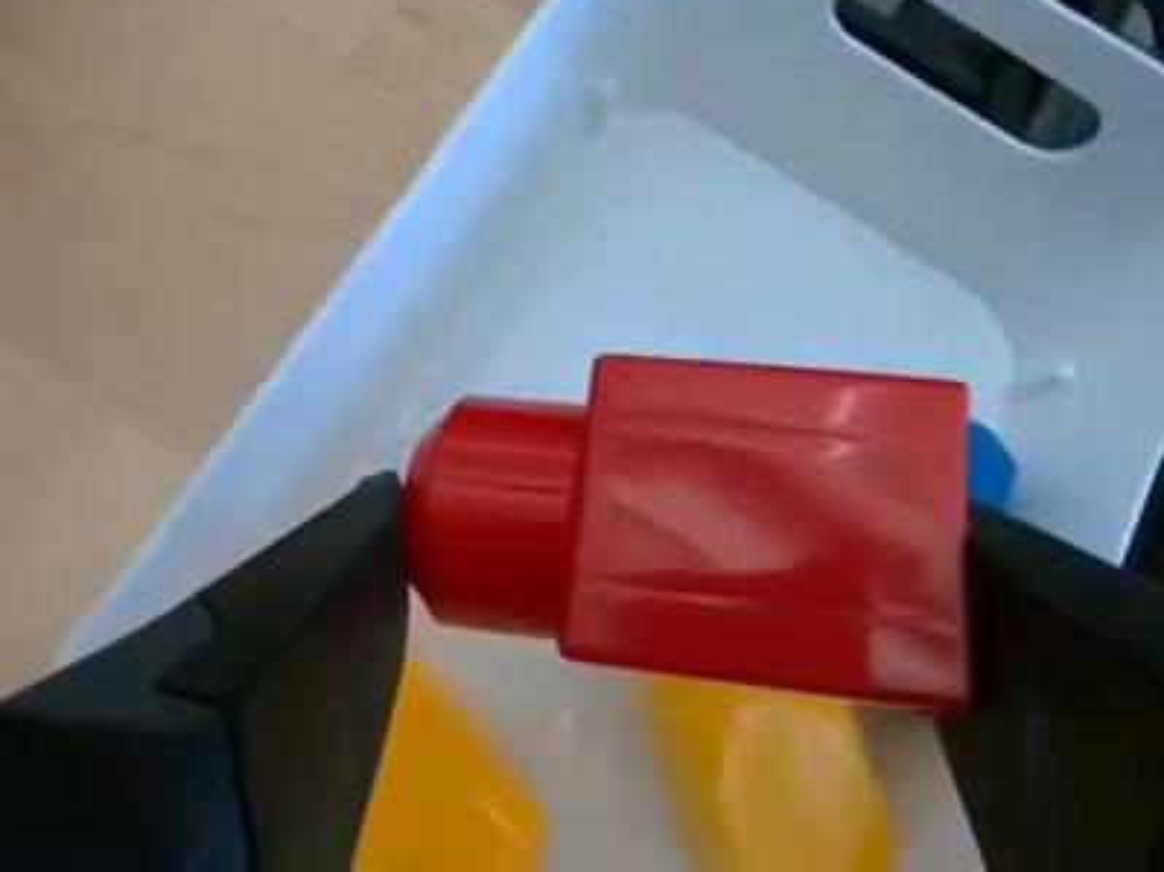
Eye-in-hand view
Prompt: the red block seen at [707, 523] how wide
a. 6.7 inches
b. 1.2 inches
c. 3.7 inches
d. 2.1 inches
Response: b

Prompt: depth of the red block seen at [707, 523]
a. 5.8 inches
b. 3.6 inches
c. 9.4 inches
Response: b

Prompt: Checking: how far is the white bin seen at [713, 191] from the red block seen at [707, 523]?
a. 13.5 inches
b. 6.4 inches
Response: b

